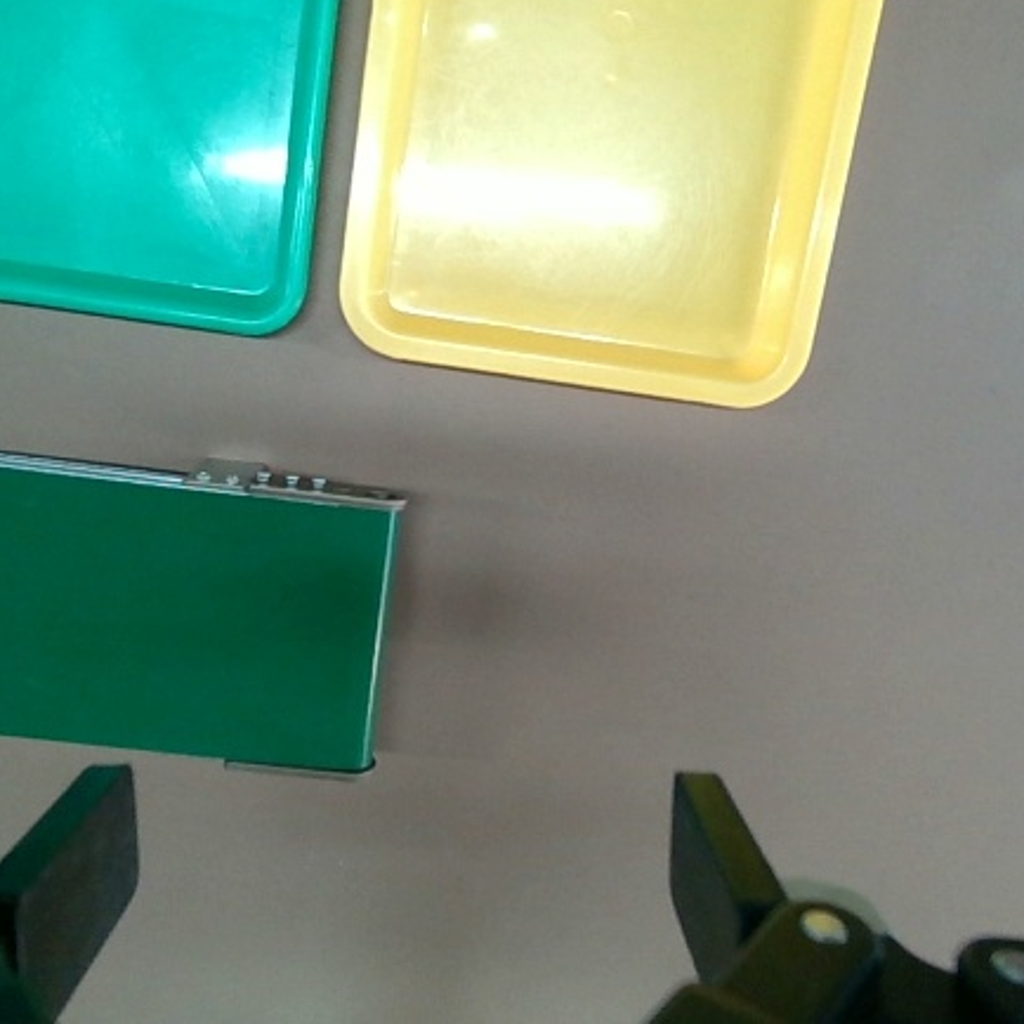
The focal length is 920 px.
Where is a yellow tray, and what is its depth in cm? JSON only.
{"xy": [616, 79], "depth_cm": 50.6}
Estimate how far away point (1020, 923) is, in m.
0.619
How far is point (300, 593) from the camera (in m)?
0.486
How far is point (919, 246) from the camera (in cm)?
53.1
